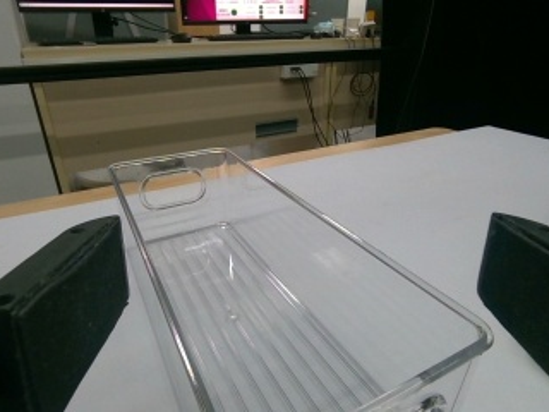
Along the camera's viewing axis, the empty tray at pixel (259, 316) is 0.24 m out.
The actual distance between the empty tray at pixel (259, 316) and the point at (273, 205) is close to 0.08 m.
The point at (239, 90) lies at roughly 1.51 m from the camera.
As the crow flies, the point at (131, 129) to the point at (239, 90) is 0.46 m.
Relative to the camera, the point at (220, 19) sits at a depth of 1.72 m.
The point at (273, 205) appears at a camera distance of 0.26 m.
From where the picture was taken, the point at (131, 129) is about 1.37 m away.
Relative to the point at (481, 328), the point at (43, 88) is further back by 1.06 m.
